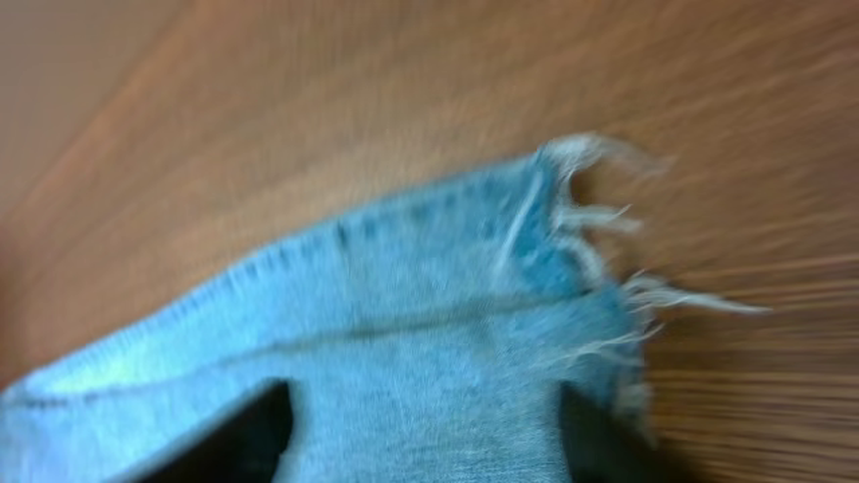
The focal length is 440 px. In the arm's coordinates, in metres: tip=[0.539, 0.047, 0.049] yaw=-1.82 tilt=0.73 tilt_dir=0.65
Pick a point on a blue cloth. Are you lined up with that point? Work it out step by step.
Blue cloth: pixel (422, 307)
Spot straight below the gripper: (527, 347)
Offset right in the image ≈ -0.043 m
Offset up in the image ≈ 0.009 m
Image right, in the arm's axes = (cos(yaw), sin(yaw)) = (cos(-1.82), sin(-1.82)) = (-0.247, -0.969)
Image up, in the arm's axes = (-sin(yaw), cos(yaw)) = (0.969, -0.247)
Move = offset right × image right + offset up × image up = -0.043 × (-0.247, -0.969) + 0.009 × (0.969, -0.247) = (0.019, 0.039) m
New position = tip + move = (0.539, 0.047) + (0.019, 0.039) = (0.558, 0.086) m
Length of the move = √(0.019² + 0.039²) = 0.043 m
Lined up (within 0.02 m)? 0.043 ≥ 0.02, so no
